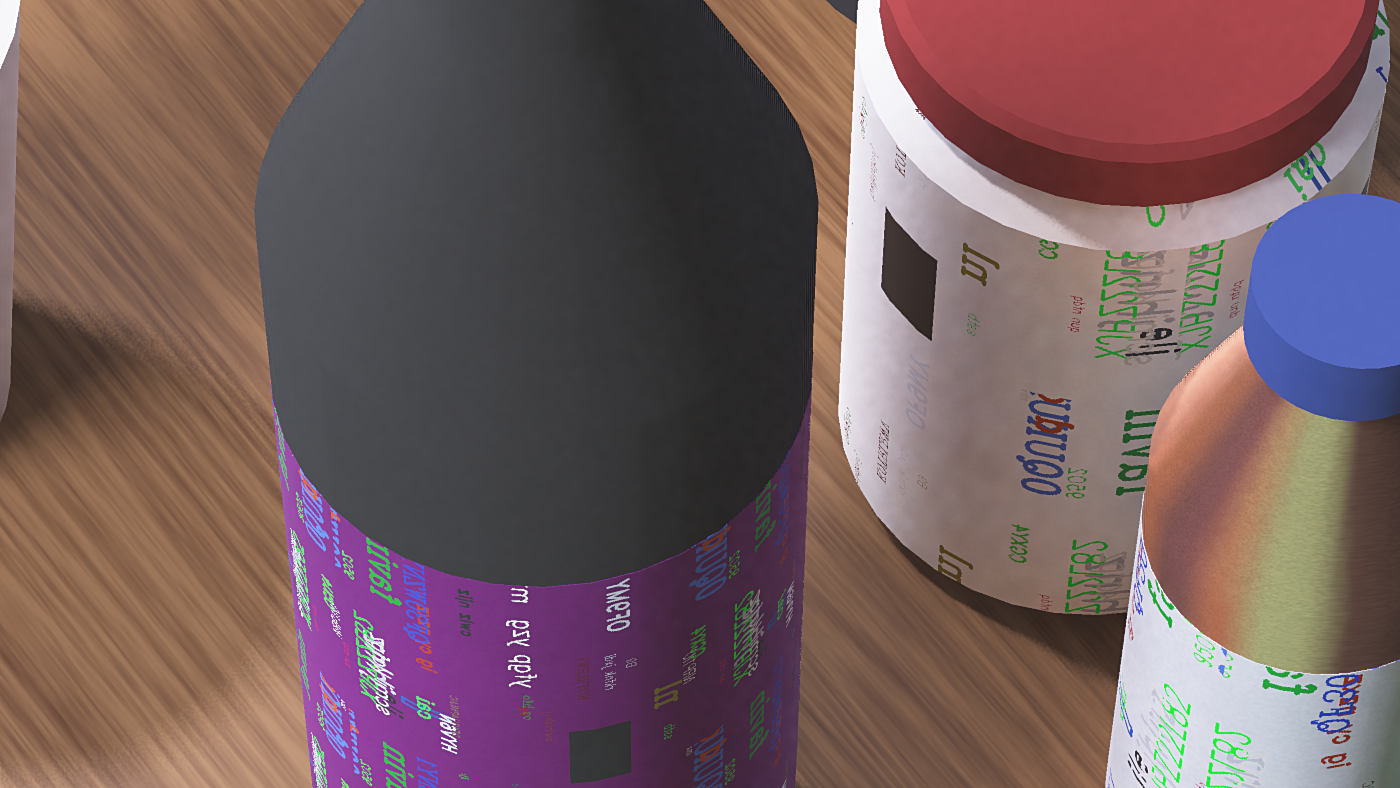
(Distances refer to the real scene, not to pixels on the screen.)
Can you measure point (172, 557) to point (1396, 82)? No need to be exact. 237 mm
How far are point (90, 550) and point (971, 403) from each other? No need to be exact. 158 mm
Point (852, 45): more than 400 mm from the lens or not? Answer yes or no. yes
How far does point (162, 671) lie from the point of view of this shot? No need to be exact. 921 mm
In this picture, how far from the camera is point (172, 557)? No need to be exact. 933 mm
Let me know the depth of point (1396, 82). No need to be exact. 991 mm
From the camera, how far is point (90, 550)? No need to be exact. 934 mm
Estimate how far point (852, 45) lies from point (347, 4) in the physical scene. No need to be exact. 92 mm
